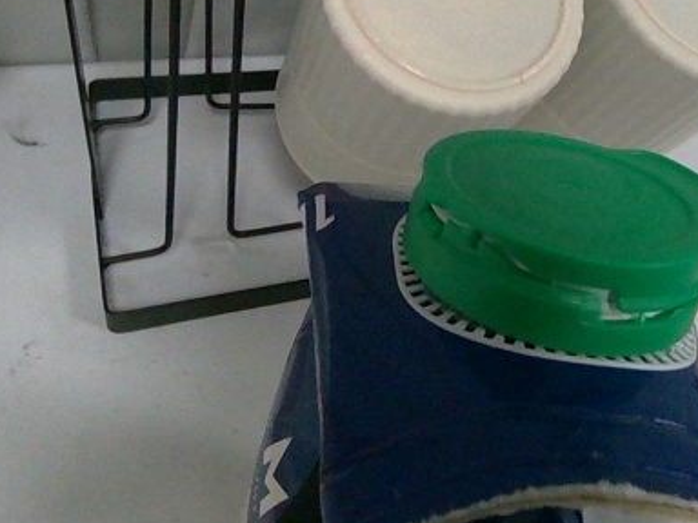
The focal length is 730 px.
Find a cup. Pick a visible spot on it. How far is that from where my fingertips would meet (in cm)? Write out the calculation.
Where the fingertips would meet: pixel (461, 309), depth ~ 10.2 cm
Cup: pixel (440, 17), depth ~ 18.6 cm
Ahead = object depth - fingertip depth = 18.6 - 10.2 = 8.4 cm
Right of the fingertips ~ 0.2 cm
Down from the fingertips ~ -5.7 cm
Distance = sqrt(ahead**2 + right**2 + down**2) = sqrt(8.4**2 + 0.2**2 + (-5.7)**2) = 10.2 cm
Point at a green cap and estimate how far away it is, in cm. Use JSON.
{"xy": [569, 246], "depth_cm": 6.6}
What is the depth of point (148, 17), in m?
0.323
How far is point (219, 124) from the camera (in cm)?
35.0
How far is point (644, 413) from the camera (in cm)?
6.2
